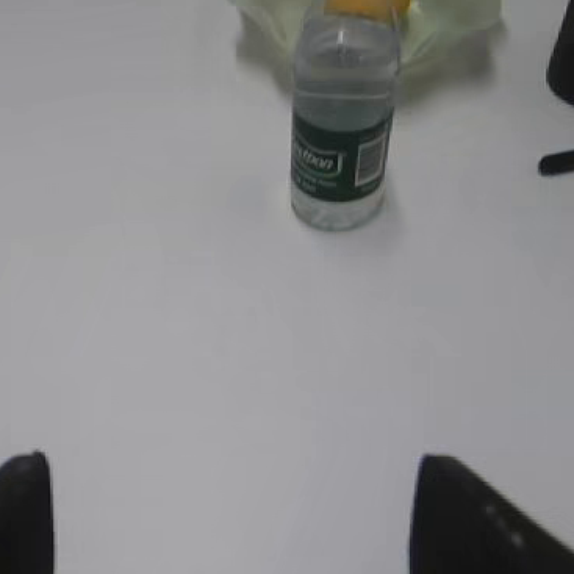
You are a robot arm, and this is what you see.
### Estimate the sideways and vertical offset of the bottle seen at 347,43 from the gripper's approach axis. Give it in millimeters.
65 mm right / 59 mm up

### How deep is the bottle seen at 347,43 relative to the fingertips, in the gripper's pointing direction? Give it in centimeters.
about 31.7 cm

